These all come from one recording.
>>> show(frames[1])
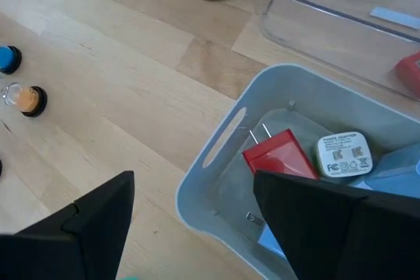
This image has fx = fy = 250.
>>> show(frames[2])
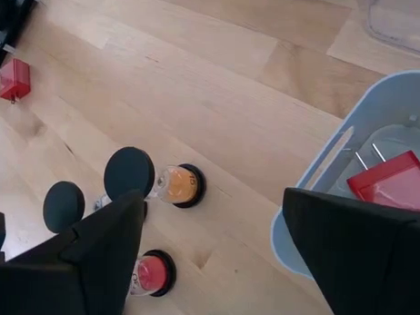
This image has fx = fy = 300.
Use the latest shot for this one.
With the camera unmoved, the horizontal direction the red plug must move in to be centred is left.
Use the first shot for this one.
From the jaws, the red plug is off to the right as seen in the photo.
